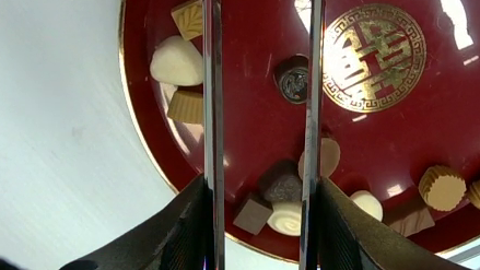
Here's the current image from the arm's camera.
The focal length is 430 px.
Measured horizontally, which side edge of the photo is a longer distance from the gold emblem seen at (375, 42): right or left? left
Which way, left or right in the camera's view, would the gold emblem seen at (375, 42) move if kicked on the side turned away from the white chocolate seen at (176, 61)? left
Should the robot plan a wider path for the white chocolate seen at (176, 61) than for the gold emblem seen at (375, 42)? no
